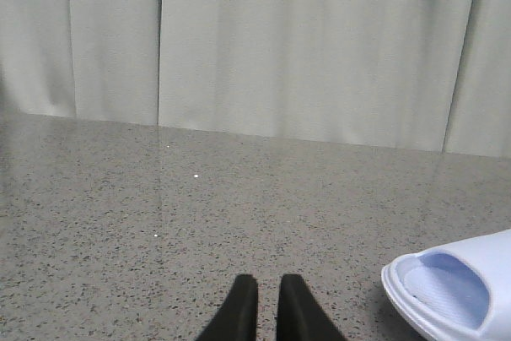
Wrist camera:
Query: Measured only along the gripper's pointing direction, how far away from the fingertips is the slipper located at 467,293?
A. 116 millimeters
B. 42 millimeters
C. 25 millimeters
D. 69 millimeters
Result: A
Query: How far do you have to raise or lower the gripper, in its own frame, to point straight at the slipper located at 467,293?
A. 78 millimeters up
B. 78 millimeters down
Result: B
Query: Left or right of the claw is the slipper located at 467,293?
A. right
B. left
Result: A
